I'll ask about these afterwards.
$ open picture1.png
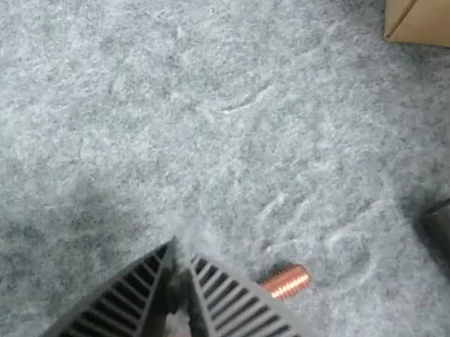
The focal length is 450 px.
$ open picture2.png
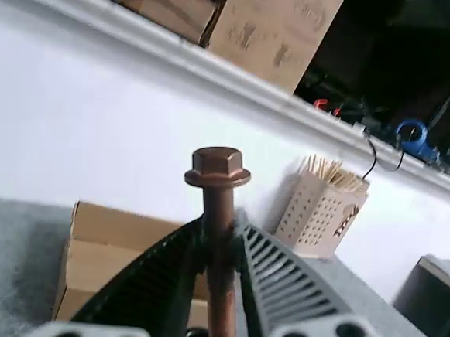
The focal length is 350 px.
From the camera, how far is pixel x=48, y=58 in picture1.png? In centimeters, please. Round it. approximately 18 centimeters
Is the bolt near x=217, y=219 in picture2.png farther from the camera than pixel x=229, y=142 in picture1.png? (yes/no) no
